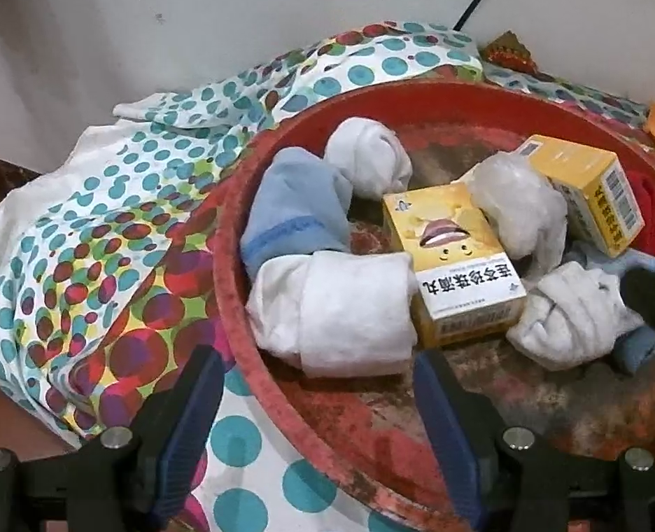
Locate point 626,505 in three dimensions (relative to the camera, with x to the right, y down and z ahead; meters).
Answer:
(0.053, 0.044, 0.054)

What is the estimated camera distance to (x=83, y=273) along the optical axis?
14.17 inches

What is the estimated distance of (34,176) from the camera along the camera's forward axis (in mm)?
1103

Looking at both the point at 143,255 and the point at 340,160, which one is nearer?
the point at 340,160

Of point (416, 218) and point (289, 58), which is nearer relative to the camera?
point (416, 218)

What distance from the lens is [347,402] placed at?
0.633ft

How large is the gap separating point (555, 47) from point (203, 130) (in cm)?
46.2

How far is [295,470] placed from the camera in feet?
0.566

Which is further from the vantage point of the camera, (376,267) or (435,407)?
(376,267)

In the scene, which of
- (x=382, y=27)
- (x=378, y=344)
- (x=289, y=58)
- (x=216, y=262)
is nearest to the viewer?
(x=378, y=344)

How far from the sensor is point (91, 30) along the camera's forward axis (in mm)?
603

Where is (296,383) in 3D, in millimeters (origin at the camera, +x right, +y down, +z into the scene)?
(-14, 55, 196)

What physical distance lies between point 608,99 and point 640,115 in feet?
0.142

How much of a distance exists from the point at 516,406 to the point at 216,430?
0.143m

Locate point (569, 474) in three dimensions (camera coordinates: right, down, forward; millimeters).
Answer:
(48, 42, 69)

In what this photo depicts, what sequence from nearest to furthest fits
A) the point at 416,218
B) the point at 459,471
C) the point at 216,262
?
the point at 459,471, the point at 216,262, the point at 416,218

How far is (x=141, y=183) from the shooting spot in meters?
0.466

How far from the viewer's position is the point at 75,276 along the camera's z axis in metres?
0.358

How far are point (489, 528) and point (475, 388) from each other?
0.138 metres

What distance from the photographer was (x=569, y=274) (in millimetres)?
186

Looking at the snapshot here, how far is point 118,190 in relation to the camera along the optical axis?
1.527 feet

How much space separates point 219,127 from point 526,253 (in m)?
0.449
